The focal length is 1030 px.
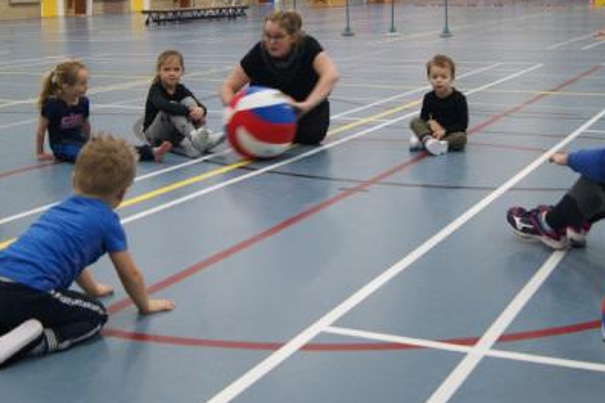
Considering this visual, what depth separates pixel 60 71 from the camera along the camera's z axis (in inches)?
307

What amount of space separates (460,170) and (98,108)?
510 cm

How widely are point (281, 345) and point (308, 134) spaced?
4.74 metres

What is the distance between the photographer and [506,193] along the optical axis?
22.7 feet

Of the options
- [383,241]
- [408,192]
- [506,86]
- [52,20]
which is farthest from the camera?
[52,20]

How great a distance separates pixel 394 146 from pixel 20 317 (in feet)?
16.9

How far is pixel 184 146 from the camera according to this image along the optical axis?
862 centimetres

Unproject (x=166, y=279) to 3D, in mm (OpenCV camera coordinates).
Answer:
(-673, 383, 5141)

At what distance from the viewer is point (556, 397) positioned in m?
3.70

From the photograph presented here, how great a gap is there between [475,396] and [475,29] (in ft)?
73.7

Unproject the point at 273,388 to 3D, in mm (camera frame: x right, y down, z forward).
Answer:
(-105, 679, 3818)

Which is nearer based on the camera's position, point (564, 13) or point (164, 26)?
point (164, 26)

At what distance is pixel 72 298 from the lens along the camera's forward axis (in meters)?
4.23

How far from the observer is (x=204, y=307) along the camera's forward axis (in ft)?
15.4

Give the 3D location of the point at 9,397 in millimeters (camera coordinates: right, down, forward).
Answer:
(-1050, 701, 3775)

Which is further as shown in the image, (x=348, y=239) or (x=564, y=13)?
(x=564, y=13)

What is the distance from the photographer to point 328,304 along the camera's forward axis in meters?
4.74

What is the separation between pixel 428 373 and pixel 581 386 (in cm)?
56

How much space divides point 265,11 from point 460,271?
33.3 m

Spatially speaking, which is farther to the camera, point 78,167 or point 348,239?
point 348,239

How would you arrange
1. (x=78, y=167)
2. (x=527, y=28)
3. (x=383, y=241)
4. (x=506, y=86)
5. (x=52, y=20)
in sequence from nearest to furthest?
(x=78, y=167) < (x=383, y=241) < (x=506, y=86) < (x=527, y=28) < (x=52, y=20)

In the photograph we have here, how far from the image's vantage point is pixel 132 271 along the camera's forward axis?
14.3 ft

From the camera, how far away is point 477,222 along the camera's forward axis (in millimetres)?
6167
